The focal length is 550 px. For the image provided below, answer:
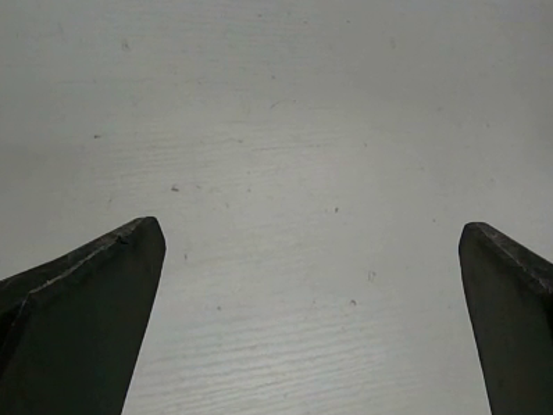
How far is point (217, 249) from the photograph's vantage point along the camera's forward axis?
0.30 metres

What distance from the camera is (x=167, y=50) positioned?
301 millimetres

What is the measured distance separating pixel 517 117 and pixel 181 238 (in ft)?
0.82

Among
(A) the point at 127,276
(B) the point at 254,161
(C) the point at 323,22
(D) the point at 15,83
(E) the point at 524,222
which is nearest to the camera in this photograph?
(A) the point at 127,276

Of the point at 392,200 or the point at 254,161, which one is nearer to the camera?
the point at 254,161

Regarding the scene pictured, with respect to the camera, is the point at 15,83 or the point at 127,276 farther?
the point at 15,83

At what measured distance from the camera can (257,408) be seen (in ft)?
0.99

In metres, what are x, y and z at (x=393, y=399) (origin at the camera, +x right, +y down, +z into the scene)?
(0.070, 0.114, 0.327)

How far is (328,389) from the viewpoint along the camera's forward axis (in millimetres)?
315

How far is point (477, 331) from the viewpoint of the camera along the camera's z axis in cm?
13.2

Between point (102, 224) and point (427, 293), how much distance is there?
7.72 inches

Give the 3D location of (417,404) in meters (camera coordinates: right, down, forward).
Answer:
(0.086, 0.120, 0.332)

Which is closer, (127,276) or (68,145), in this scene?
(127,276)

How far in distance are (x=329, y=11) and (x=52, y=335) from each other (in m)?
0.28

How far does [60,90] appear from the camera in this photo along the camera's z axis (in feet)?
0.93

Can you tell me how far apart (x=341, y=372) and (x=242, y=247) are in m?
0.09

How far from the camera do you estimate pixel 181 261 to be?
295 millimetres

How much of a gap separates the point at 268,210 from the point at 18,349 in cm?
22.6

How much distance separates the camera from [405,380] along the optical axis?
33.1 centimetres

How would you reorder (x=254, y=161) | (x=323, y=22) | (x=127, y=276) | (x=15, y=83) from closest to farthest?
(x=127, y=276) < (x=15, y=83) < (x=254, y=161) < (x=323, y=22)

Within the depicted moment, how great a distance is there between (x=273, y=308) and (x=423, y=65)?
0.19 metres

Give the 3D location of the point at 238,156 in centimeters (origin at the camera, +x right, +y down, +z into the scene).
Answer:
(-2.1, -2.9, 30.9)

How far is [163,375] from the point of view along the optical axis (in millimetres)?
288
